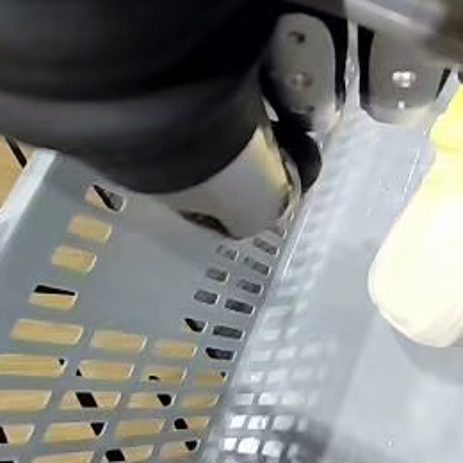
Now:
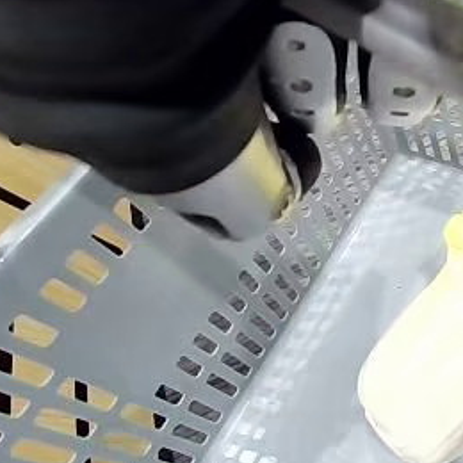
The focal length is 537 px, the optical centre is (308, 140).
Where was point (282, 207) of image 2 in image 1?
on the gripper
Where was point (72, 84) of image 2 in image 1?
on the gripper
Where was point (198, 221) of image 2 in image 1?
on the gripper
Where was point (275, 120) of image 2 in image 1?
on the gripper
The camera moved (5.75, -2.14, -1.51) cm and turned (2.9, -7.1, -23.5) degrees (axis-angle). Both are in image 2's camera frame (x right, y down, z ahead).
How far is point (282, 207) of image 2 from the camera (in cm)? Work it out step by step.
Match in image 1: it moves with the camera, so can't triangulate
Depth by eye ≈ 10.9 cm
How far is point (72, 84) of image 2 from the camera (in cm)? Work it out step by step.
Match in image 1: it moves with the camera, so can't triangulate
Depth by eye ≈ 6.5 cm
